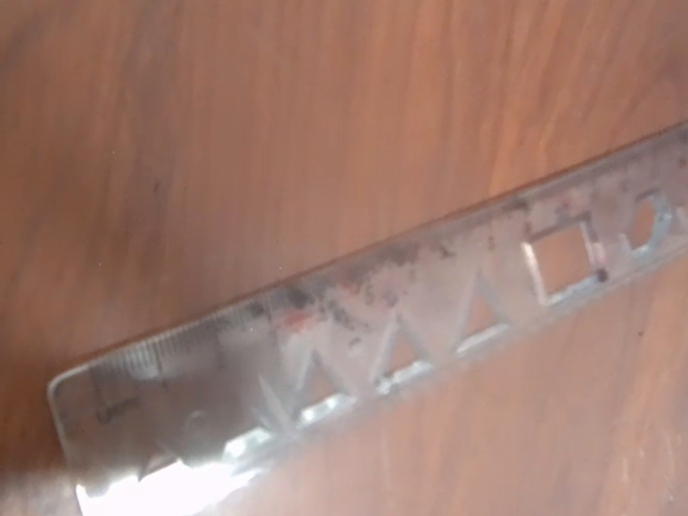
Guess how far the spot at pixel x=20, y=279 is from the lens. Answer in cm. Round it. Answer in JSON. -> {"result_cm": 8}
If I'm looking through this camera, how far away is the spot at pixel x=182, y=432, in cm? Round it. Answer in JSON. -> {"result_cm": 10}
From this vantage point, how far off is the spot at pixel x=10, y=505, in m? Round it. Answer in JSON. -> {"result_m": 0.09}
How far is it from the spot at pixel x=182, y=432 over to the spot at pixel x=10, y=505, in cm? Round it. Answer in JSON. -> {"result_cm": 3}
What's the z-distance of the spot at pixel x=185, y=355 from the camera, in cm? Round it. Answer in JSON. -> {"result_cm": 10}
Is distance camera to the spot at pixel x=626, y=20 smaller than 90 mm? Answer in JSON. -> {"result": false}
